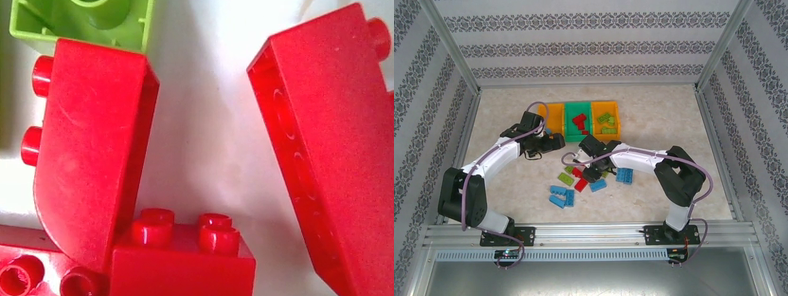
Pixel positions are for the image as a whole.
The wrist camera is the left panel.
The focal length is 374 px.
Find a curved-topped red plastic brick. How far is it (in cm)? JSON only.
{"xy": [92, 151], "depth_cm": 7.9}
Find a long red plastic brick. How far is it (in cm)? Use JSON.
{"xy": [348, 160], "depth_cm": 7.7}
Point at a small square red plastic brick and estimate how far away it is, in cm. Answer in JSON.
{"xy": [177, 293], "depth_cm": 8.3}
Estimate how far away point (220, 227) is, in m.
0.090
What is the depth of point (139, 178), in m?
0.107
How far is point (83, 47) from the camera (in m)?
0.076
